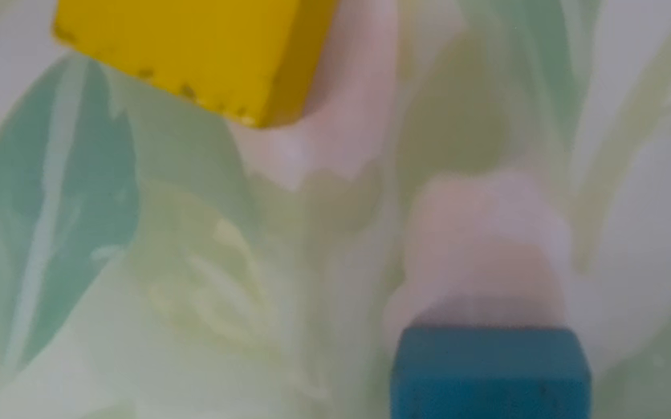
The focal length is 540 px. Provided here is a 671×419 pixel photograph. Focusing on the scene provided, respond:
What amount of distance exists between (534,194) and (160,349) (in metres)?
0.07

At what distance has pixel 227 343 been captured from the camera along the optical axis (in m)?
0.10

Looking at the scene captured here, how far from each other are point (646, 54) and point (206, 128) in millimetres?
69

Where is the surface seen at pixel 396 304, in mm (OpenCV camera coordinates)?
(10, 14, 90)

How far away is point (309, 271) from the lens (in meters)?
0.09

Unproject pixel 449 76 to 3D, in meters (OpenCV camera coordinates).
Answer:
(0.017, -0.019, 0.079)

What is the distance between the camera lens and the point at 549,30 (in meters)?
0.07

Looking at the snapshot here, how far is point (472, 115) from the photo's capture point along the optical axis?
3.13 inches

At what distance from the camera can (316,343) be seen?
0.10 metres

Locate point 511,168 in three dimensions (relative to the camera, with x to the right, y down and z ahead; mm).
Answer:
(27, -6, 80)

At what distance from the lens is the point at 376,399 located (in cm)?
9.5

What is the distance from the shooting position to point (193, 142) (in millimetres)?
94

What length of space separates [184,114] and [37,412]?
0.06 meters

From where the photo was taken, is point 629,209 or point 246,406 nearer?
point 629,209

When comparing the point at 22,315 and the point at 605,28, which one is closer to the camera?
the point at 605,28

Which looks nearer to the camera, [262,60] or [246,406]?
[262,60]

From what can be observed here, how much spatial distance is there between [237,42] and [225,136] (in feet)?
0.07

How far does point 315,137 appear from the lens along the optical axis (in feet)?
0.28

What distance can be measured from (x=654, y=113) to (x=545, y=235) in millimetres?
25

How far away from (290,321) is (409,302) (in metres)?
0.02

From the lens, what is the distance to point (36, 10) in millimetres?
96
